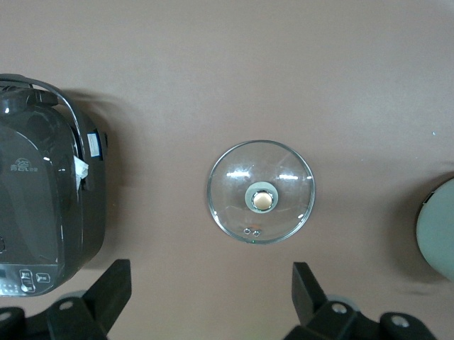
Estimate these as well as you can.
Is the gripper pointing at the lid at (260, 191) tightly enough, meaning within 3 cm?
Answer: no
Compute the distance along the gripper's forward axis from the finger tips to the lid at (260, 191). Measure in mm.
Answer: 404
